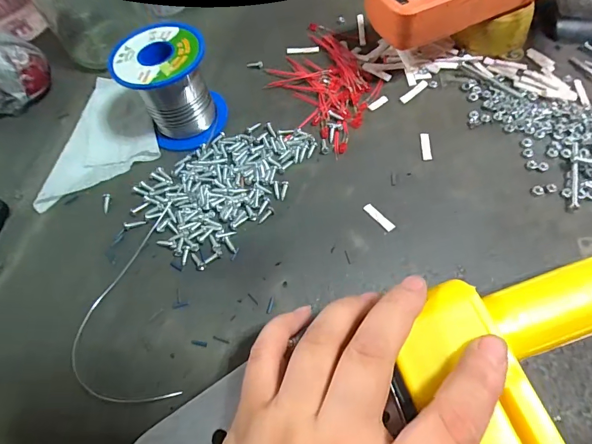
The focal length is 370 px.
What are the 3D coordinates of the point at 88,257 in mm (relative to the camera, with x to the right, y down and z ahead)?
(-142, 24, 253)

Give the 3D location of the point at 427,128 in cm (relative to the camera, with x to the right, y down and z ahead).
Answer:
(10.2, -7.3, 28.6)

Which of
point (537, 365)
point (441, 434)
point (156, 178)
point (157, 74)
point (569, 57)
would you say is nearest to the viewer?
point (441, 434)

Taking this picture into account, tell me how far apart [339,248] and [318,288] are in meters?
0.030

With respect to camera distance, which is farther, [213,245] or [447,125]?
[447,125]

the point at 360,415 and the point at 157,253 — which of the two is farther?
the point at 157,253

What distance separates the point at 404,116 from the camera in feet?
0.967

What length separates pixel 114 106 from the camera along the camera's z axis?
309mm

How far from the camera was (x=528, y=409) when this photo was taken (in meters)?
0.149

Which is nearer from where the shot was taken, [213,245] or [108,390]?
[108,390]

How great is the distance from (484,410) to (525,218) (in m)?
0.157

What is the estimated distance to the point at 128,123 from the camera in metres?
0.299

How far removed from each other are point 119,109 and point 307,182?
17.2 centimetres

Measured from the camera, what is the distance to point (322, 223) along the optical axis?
0.823 ft

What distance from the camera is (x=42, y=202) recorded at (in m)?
0.271

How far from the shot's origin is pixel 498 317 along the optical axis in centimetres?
17.5

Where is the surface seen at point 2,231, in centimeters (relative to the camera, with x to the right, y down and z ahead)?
(-20.9, 0.7, 26.4)

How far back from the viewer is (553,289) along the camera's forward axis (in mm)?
178

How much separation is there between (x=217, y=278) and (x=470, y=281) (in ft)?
0.516

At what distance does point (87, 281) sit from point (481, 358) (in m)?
0.237

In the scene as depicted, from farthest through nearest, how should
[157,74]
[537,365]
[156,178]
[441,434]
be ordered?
[156,178]
[157,74]
[537,365]
[441,434]

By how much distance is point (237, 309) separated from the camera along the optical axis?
22.6 cm

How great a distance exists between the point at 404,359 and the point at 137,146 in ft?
0.798
